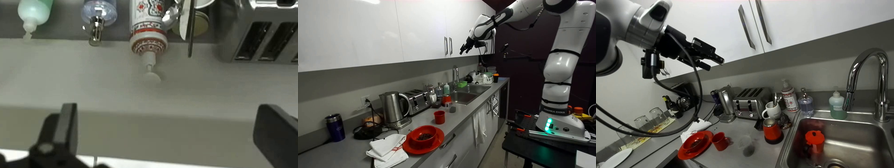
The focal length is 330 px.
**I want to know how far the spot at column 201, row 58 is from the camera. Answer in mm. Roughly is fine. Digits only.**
854

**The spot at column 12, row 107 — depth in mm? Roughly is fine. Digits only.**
791

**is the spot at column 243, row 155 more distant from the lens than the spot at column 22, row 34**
No.

